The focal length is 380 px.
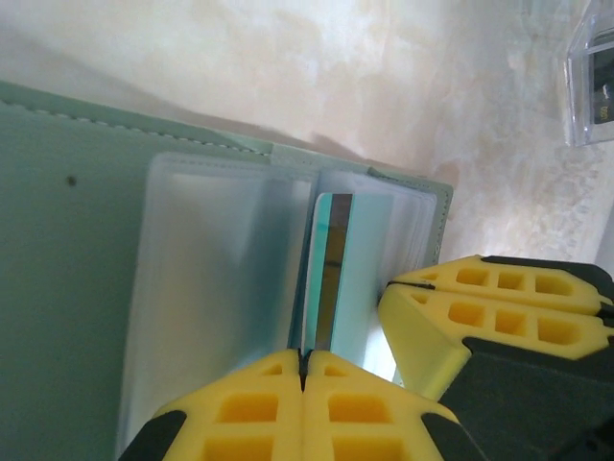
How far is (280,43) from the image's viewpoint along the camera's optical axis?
0.297 feet

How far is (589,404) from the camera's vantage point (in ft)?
0.293

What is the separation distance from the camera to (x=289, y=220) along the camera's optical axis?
0.326 ft

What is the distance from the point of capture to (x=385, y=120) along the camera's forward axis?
0.126 meters

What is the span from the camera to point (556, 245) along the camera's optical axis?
0.365m

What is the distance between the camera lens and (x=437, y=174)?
0.161m

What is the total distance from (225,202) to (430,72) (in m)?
0.098

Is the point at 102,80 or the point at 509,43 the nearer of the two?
the point at 102,80

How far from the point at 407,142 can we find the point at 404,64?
27 mm

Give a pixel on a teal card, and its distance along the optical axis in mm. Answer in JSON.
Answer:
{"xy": [338, 260], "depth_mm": 101}

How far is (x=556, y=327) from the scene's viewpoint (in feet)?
0.350

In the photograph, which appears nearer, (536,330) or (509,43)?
(536,330)

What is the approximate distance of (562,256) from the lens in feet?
1.304

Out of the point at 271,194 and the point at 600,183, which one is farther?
the point at 600,183

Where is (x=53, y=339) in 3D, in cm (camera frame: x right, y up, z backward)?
(-4.5, -1.9, -6.7)

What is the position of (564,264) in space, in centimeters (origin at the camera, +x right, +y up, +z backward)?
(9.2, -1.1, -13.0)

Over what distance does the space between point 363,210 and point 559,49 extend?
8.27 inches

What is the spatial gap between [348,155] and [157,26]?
6.5 centimetres

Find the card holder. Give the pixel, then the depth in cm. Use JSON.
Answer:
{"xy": [78, 250], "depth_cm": 6.7}
